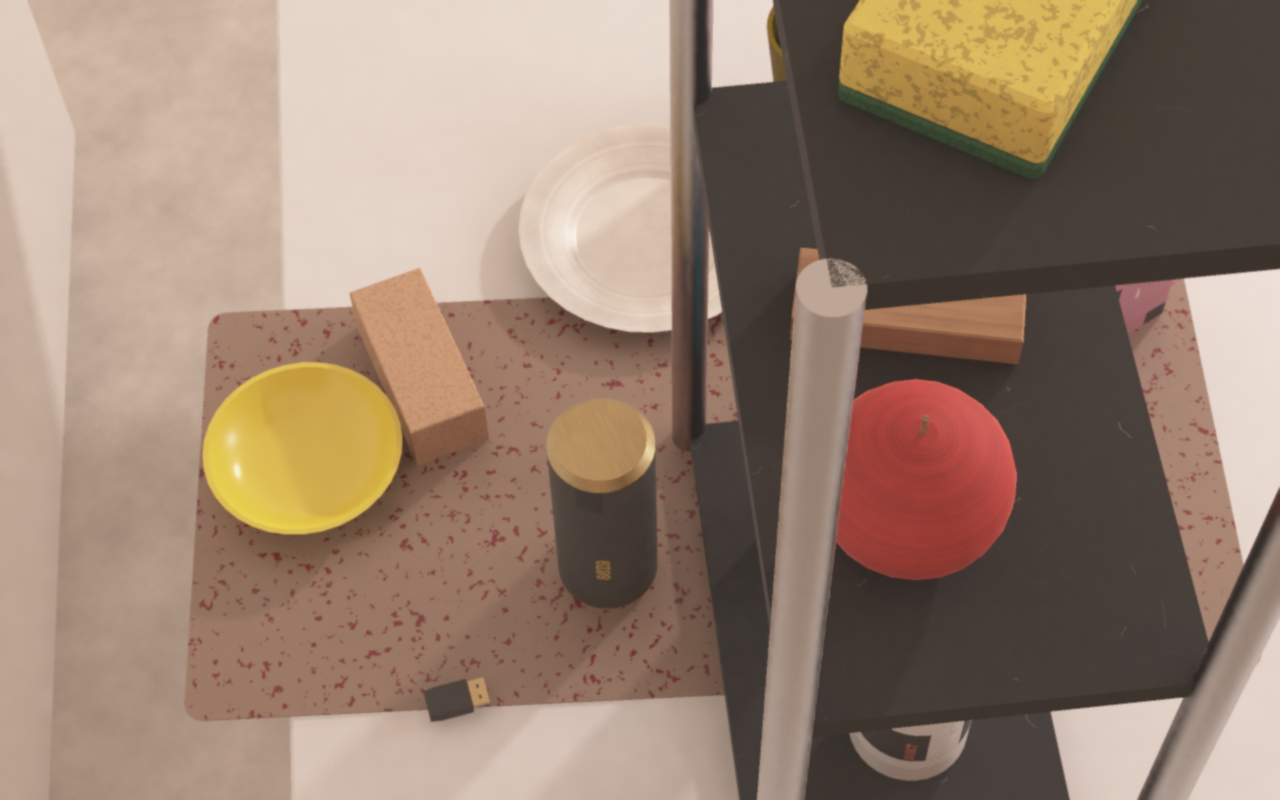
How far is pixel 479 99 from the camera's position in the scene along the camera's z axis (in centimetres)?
139.2

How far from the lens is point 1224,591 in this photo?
3.964 ft

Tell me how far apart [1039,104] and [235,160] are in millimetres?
1637

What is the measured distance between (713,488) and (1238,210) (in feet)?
2.094

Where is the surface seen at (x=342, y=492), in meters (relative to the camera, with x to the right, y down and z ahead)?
(-0.162, 0.050, 1.243)

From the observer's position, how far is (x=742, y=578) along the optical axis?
3.946 ft

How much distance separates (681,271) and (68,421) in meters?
1.036

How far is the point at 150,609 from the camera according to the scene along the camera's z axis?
190.6cm

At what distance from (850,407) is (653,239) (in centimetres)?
69.2

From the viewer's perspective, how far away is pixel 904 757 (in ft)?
3.669

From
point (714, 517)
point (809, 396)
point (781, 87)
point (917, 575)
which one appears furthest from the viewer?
point (714, 517)

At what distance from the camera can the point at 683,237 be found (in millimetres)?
1087

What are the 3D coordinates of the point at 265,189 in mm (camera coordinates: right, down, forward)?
(-350, -197, 2132)

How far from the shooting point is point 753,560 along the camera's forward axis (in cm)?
120.8

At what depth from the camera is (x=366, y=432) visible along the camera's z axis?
4.131 feet

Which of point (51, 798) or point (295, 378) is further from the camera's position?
point (51, 798)

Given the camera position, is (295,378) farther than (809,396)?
Yes
